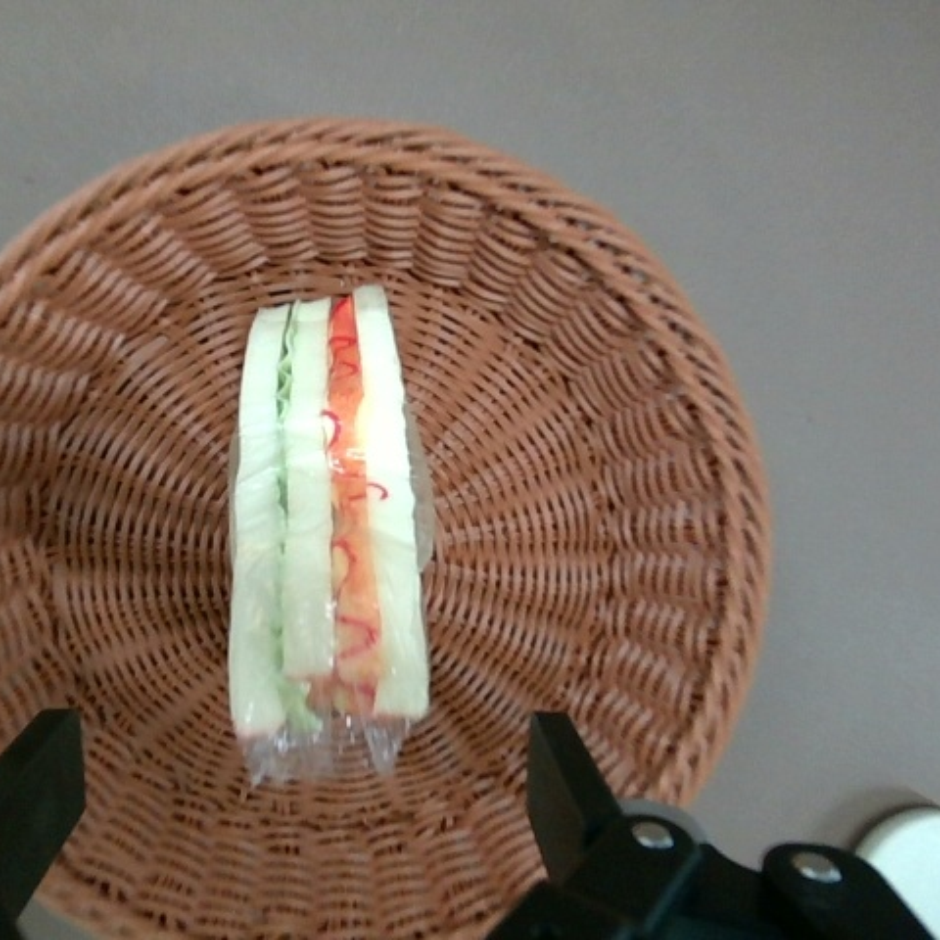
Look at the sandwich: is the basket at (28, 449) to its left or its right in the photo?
left

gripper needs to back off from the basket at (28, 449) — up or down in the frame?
down

